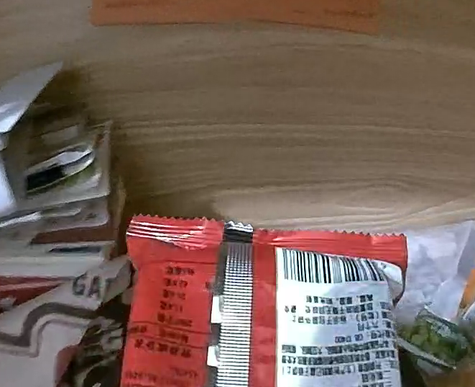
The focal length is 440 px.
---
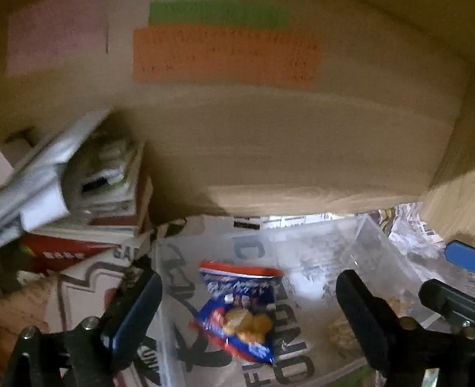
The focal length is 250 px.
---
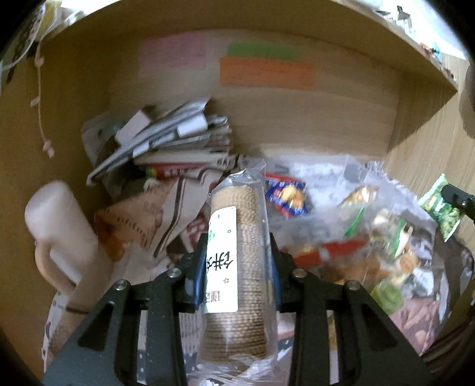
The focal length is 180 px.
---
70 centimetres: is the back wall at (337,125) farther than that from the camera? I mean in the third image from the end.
No
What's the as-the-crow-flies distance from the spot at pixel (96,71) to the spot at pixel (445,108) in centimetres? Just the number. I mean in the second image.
51.0
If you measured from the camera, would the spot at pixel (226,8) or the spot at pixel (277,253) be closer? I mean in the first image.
spot at pixel (277,253)
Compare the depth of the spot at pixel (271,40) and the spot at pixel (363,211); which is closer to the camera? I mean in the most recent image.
spot at pixel (363,211)
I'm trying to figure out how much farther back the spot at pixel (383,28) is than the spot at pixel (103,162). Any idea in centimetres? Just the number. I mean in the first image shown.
6.2
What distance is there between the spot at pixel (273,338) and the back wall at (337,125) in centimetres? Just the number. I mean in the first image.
27.5
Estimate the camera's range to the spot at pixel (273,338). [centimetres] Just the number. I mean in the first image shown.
9.5
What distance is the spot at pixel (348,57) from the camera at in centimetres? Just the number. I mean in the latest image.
28.0
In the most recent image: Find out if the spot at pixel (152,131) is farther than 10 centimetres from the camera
Yes
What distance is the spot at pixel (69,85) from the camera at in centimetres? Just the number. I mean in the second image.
20.7
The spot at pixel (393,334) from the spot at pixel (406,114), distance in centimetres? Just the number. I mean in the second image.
34.9
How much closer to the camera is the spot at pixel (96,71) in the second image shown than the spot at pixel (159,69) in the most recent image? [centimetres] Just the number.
7.8
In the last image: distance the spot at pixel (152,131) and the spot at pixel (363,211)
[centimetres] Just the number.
32.0
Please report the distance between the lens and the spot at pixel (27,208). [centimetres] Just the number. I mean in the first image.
21.2
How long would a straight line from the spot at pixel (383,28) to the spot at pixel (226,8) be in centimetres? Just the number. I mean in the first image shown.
12.0
